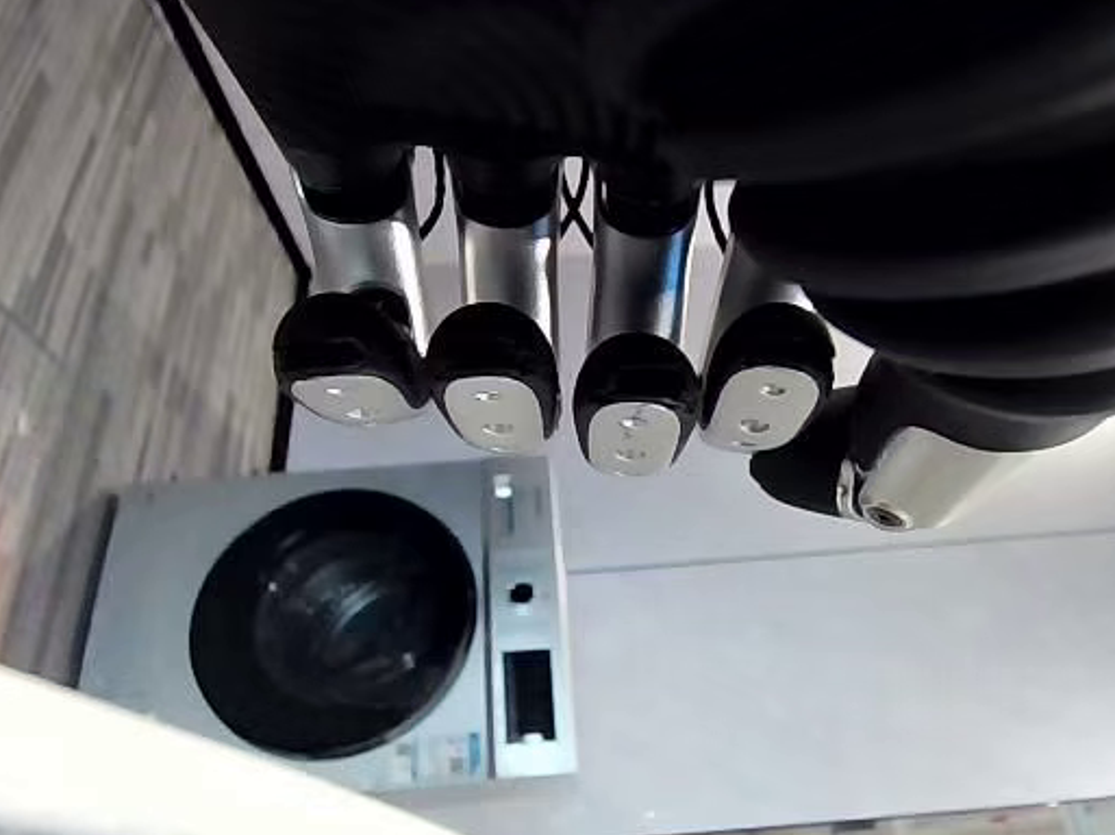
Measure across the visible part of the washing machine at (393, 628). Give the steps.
Real size ≈ 73.1 cm
Edge pixels: (85, 650), (564, 616)
Size in pixels = sqrt((564 - 85)^2 + (650 - 616)^2) = 480 px
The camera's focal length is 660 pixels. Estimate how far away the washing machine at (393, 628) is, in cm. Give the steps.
Distance from the camera = focal length * real size / size in pixels = 660 * 73.1 / 480 = 100.5 cm
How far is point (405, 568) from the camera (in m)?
1.079
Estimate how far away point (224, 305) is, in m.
1.623
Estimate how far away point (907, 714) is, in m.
1.484
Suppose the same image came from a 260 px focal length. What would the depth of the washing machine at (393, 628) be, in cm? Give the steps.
Distance from the camera = focal length * real size / size in pixels = 260 * 73.1 / 480 = 39.6 cm
